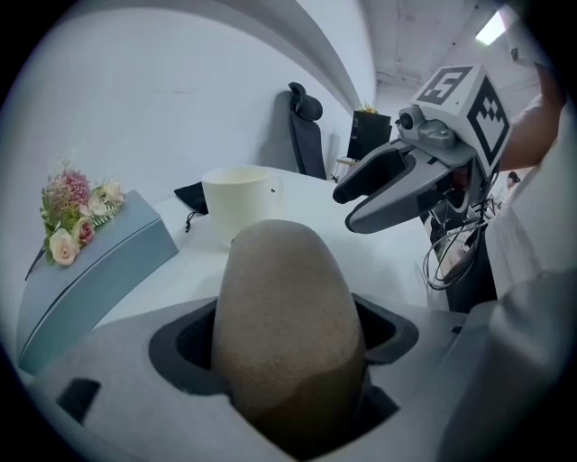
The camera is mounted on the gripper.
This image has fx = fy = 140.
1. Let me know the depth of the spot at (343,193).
0.167m
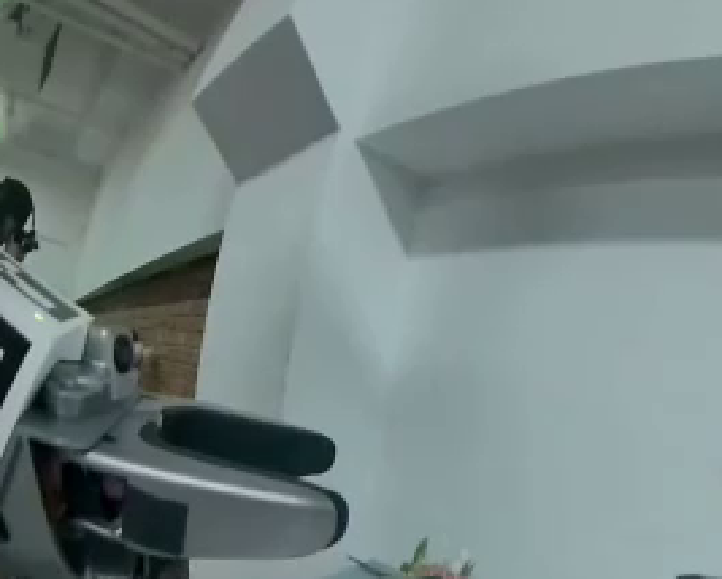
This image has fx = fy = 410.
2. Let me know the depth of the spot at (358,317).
0.722m
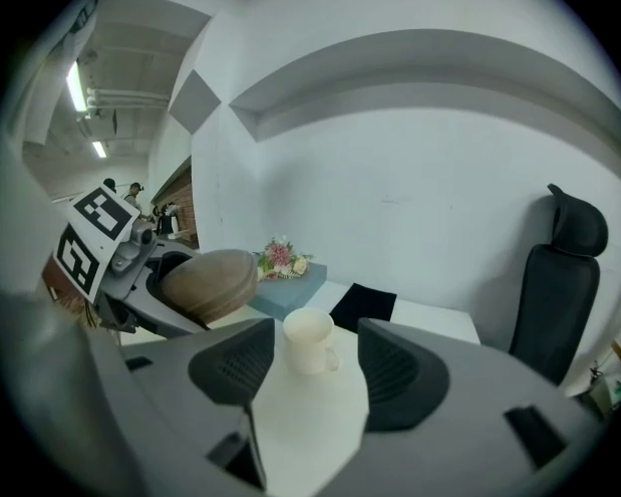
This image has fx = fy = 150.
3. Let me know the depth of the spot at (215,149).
0.506m
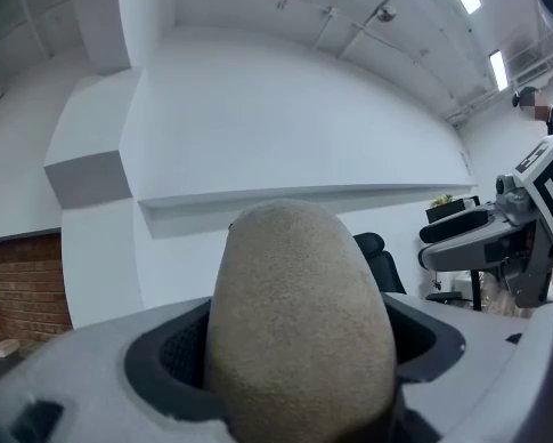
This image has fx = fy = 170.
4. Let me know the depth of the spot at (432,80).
1.646m
